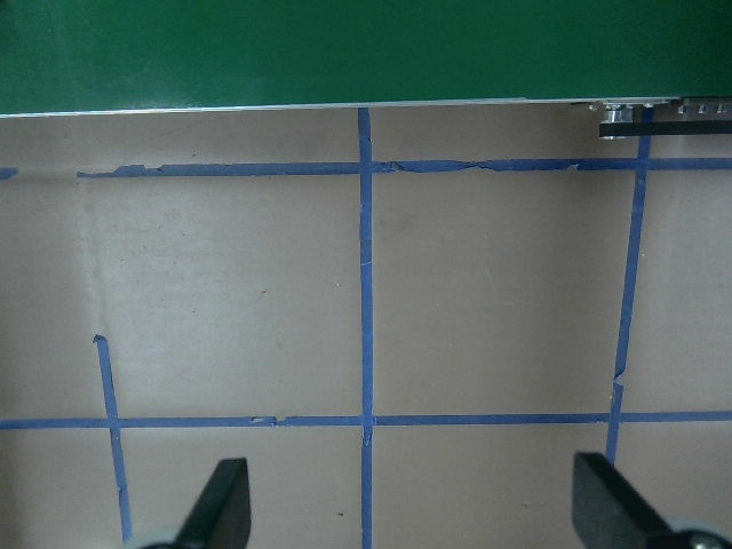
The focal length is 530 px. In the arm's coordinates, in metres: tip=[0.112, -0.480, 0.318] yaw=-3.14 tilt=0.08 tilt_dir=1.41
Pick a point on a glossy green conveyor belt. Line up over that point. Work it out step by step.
Glossy green conveyor belt: pixel (72, 54)
Spot straight below the gripper: (387, 277)
Error right in the picture ≈ -0.220 m
Error up in the picture ≈ 0.175 m
Picture right, in the arm's axes = (cos(yaw), sin(yaw)) = (cos(-3.14), sin(-3.14)) = (-1.000, -0.002)
Picture up, in the arm's axes = (-sin(yaw), cos(yaw)) = (0.002, -1.000)
Move = error right · picture right + error up · picture up = -0.220 · (-1.000, -0.002) + 0.175 · (0.002, -1.000) = (0.220, -0.175) m
New position = tip + move = (0.112, -0.480) + (0.220, -0.175) = (0.332, -0.655) m
Length of the move = √(0.220² + (-0.175)²) = 0.281 m
Lined up before the move (within 0.02 m)? 0.281 ≥ 0.02, so no
